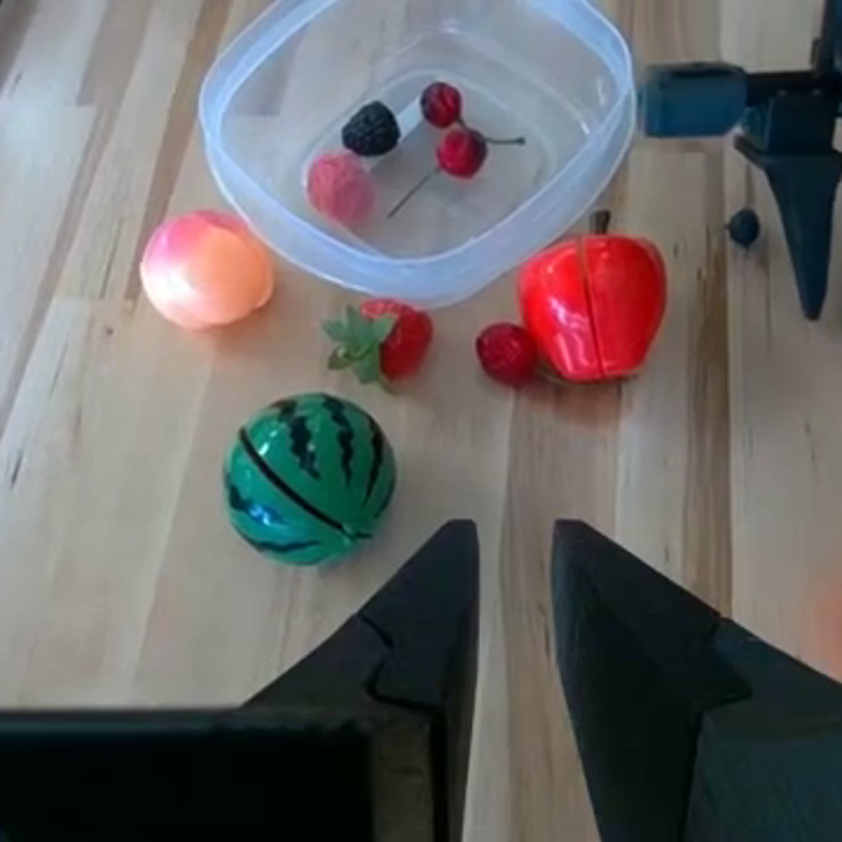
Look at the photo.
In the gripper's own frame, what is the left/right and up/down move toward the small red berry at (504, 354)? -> 7 millimetres to the right, 21 millimetres down
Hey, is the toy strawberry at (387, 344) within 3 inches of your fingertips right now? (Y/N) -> N
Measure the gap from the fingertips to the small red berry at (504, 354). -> 203 millimetres
